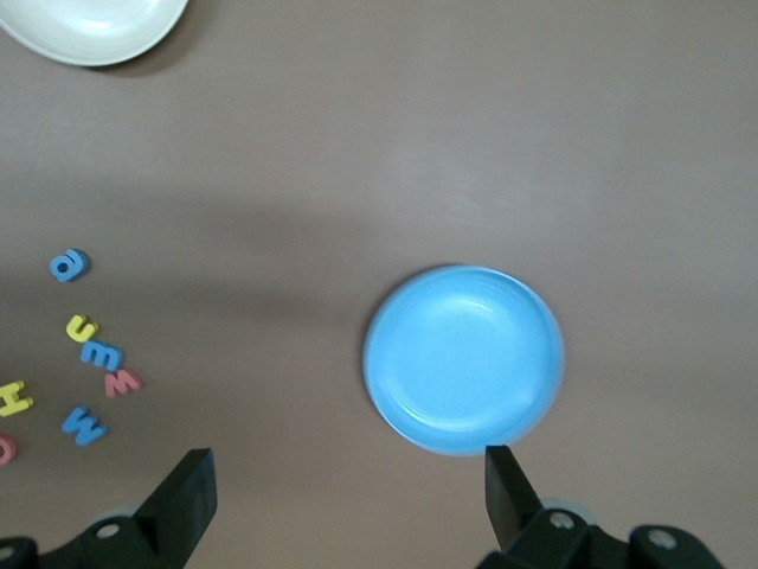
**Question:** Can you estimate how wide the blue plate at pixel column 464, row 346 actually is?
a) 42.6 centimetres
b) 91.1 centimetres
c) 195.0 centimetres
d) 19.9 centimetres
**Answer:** d

